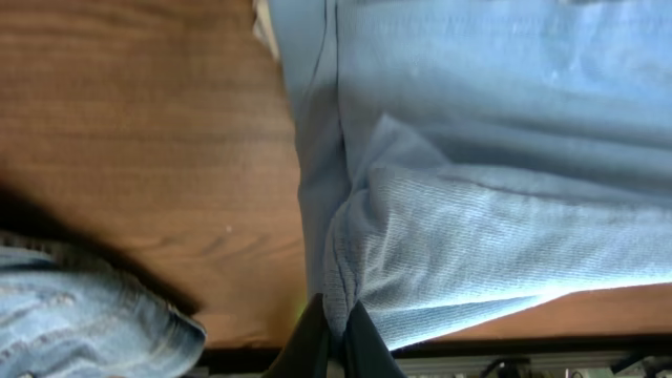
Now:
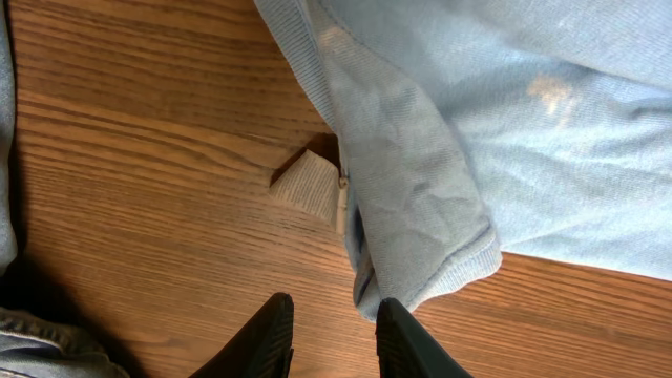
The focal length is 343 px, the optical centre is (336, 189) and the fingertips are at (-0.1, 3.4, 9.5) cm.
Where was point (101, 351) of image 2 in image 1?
[101, 260]
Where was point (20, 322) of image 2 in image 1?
[1, 237]
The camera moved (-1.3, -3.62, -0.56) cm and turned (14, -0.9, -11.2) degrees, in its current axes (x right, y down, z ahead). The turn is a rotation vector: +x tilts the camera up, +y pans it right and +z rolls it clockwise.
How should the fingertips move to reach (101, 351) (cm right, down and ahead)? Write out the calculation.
Match in image 1: (101, 260)
Lens distortion: small
Corrected for the turn = (101, 260) rotated by (-14, 0.9, 11.2) degrees = (75, 301)
Disparity in y = 301 - 351 = -50 px
Pixels from centre = 301 - 189 = 112 px
Depth = (focal length * move down - pixels from centre * move ahead) / disparity = (343 * (-3.62) - 112 * (-0.56)) / (-50) = (-1241.66 - (-62.72)) / (-50) = -1178.94 / (-50) = 23.6 cm
Right of the camera: about -16.5 cm
Down from the camera: about 11.3 cm
Offset = (right, down, depth) - fingertips = (-16.5, 11.3, 23.6) - (-0.1, 3.4, 9.5) = (-16.4, 7.9, 14.1) cm
Would closing now pinch that exact spot? no
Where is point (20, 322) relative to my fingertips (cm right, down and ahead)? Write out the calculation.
Match in image 1: (1, 237)
Lens distortion: small
Corrected for the turn = (1, 237) rotated by (-14, 0.9, 11.2) degrees = (-13, 256)
Disparity in y = 256 - 322 = -66 px
Pixels from centre = 256 - 189 = 67 px
Depth = (focal length * move down - pixels from centre * move ahead) / disparity = (343 * (-3.62) - 67 * (-0.56)) / (-66) = (-1241.66 - (-37.52)) / (-66) = -1204.14 / (-66) = 18.2 cm
Right of the camera: about -17.0 cm
Down from the camera: about 7.2 cm
Offset = (right, down, depth) - fingertips = (-17.0, 7.2, 18.2) - (-0.1, 3.4, 9.5) = (-16.9, 3.8, 8.7) cm
Would closing now pinch that exact spot? no
